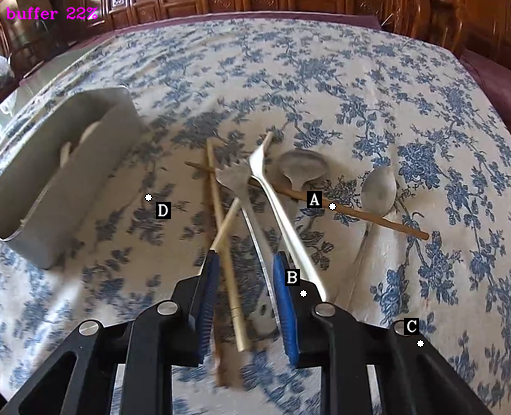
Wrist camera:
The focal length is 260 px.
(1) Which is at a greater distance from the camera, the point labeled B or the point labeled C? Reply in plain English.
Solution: I think the point labeled B.
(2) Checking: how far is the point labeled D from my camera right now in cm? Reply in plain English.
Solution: Roughly 21.7 cm.
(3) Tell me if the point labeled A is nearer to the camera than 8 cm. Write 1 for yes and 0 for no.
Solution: 0
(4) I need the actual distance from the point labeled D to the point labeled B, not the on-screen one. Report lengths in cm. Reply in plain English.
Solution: About 17.3 cm, straight-line.
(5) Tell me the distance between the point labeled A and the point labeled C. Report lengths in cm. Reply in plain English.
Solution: Around 14.3 cm, point to point.
